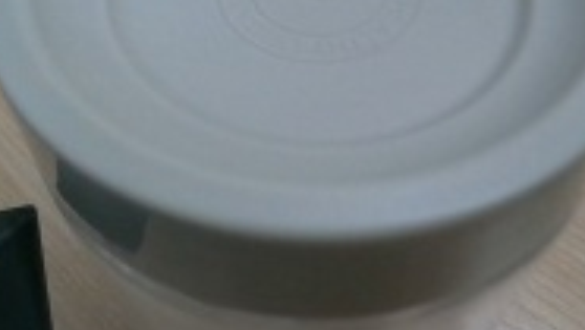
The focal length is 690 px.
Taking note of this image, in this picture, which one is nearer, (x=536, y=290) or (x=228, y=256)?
(x=228, y=256)

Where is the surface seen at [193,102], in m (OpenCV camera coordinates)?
(-0.011, -0.007, 0.077)

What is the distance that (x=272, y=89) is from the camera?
0.256 ft

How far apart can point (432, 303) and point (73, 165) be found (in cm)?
4.0

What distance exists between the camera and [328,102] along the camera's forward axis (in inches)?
3.02

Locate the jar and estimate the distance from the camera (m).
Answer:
(322, 4), 0.085 m

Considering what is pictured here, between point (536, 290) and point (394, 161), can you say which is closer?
point (394, 161)

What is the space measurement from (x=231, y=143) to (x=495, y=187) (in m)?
0.027

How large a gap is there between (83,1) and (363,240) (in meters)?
0.046

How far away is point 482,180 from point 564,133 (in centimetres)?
1.0

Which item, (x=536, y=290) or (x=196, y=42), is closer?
(x=196, y=42)

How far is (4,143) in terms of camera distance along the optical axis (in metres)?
0.172

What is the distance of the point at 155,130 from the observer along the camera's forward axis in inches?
2.84

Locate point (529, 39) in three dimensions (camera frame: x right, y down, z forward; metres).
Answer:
(0.027, -0.014, 0.078)

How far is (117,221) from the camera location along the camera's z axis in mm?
68

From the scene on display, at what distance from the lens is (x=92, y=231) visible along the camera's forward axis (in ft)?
0.246

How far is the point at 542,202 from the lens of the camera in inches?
2.65

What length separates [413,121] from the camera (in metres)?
0.074
